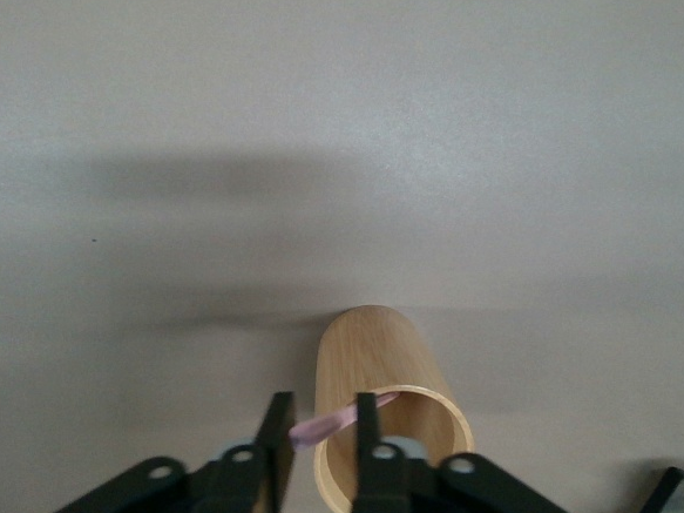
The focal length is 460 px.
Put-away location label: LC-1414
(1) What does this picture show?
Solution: It shows a black gripper with a slim pink object between its fingers, next to a wooden cup lying on its side on a pale grey surface.
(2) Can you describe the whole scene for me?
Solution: A light wooden cup lies on its side on a plain, pale grey surface, with its open end facing the camera. Two black gripper fingers reach in from the bottom edge, and a slim pink object sits between them with one end at the cup's opening. Soft shadows fall across the surface, and the rest of it is almost bare.
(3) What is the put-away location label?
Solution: LC-1414
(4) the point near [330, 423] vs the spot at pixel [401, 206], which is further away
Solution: The spot at pixel [401, 206] is deeper.
